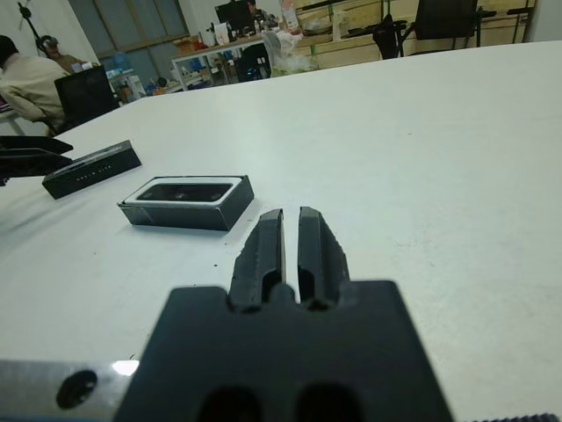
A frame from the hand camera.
Taking 100 cm as the threshold, is point x=269, y=38 beyond it from the camera?
=> Yes
Tell me the distance from the viewpoint to point x=249, y=101. (Unit: cm)
=> 52.0
camera to point x=393, y=249 distance pls
(Unit: cm)
=> 15.4
Distance of point x=15, y=116 from the lens, in cm?
=> 186.6
please estimate depth for point x=423, y=178
(Unit: cm)
=> 20.2
the depth at point x=45, y=248, in cm?
=> 23.5
Straight-line distance, point x=45, y=248 to point x=393, y=249, in cm?
=> 29.7
Compute the norm of the vector from point x=15, y=116 to point x=249, y=101. (Unit: cm)
=> 245.7
